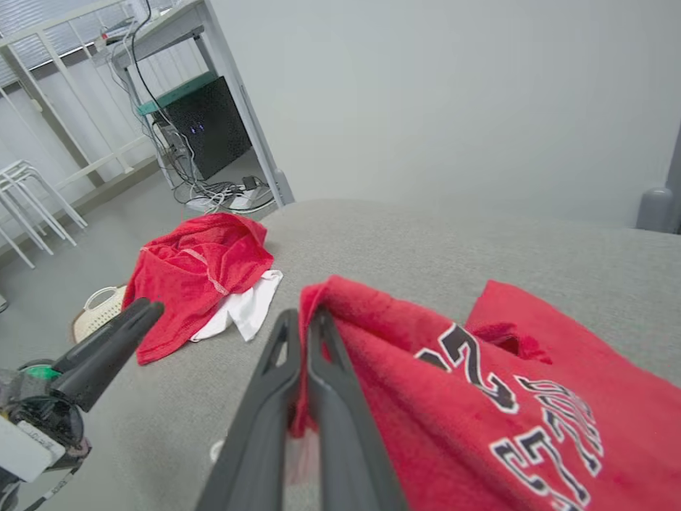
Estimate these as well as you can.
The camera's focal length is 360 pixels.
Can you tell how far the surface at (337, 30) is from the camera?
approx. 80.1 cm

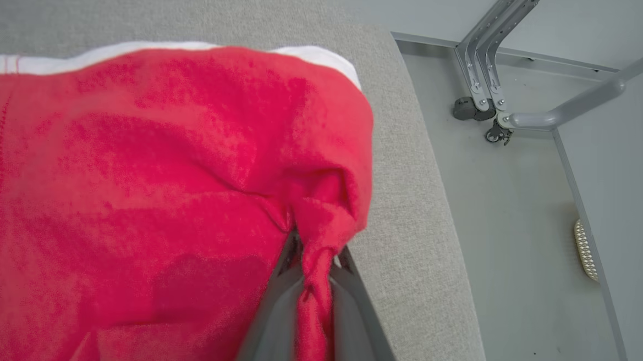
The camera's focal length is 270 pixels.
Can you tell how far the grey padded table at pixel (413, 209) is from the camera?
approx. 19.5 cm

